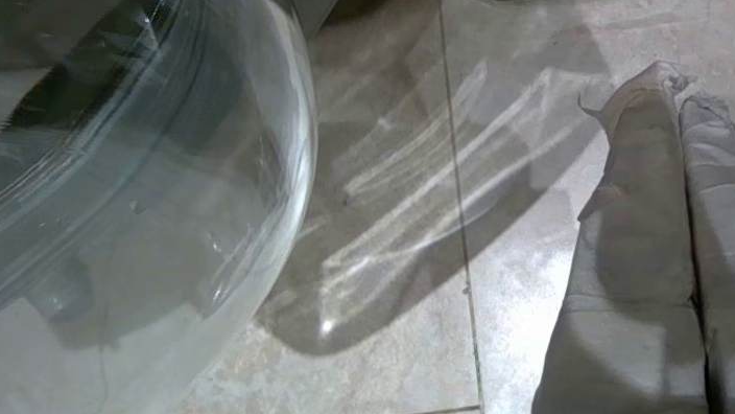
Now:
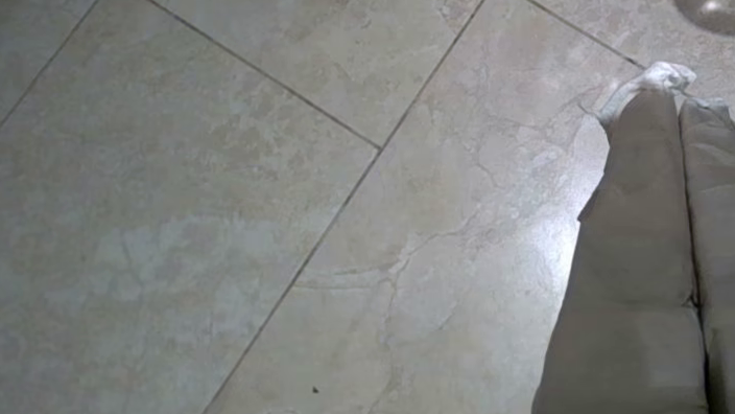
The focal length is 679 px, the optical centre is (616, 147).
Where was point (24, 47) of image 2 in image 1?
out of view
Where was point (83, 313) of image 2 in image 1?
out of view
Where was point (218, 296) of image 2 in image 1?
out of view
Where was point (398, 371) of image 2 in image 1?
out of view
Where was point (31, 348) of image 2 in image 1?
out of view
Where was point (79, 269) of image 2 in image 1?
out of view
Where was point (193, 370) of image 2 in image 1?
out of view
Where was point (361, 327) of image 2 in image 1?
out of view
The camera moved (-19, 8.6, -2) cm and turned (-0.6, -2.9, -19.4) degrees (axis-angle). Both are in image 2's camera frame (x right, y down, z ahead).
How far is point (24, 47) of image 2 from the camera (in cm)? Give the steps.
Match in image 1: out of view, so can't triangulate
Estimated depth ≈ 67.1 cm
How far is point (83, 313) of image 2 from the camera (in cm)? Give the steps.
Match in image 1: out of view, so can't triangulate
Estimated depth ≈ 64.4 cm
